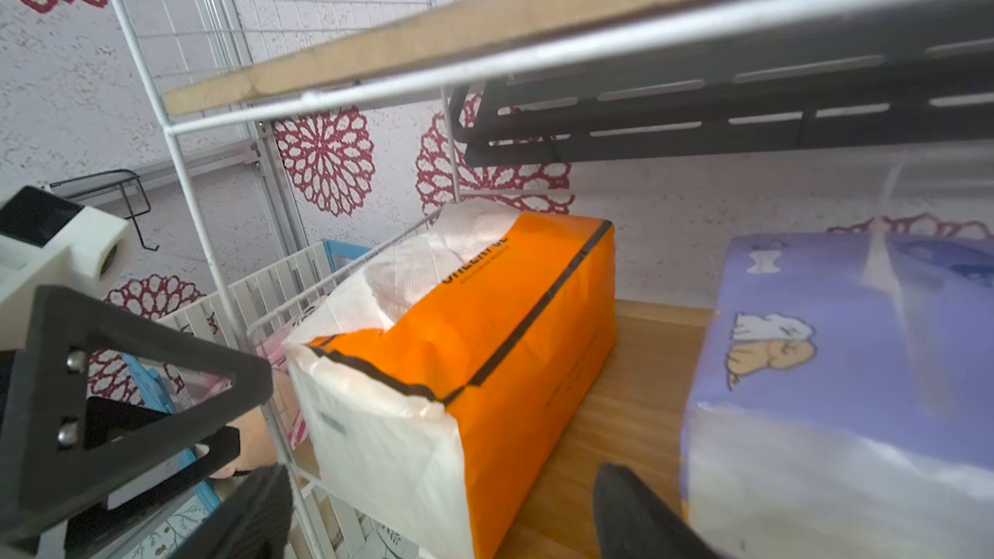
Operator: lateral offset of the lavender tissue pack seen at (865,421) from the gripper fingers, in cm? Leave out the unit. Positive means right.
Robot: 10.5
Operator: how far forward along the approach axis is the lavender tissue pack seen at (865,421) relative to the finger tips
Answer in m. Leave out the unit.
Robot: 0.014
